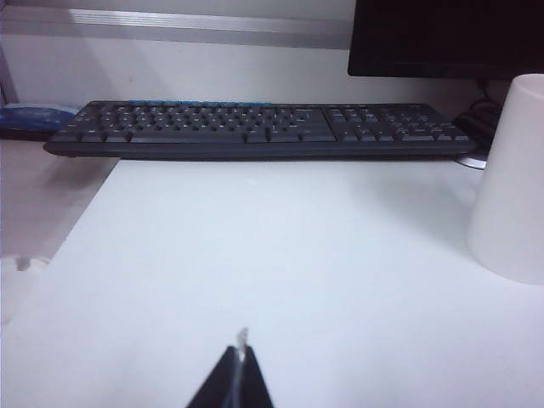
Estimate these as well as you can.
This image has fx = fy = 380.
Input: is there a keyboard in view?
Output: yes, there's a keyboard toward the back.
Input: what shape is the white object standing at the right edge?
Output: it looks roughly like a cylinder.
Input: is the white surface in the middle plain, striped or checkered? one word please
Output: plain
Input: Is the spot at pixel (512, 182) right of the gripper or left of it? Reply in plain English.
Output: Right!
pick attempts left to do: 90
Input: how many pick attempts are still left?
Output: there are 90 pick attempts left.
Input: From the camera, how far is the black keyboard at pixel (256, 129)? In meters, please. Round it. Reply in plain English.
Output: Somewhere near 0.42 m.
Input: Estimate the distance from the camera to the spot at pixel (512, 182). In meters, please. Round it. Reply in plain English.
Output: That's 0.24 m.
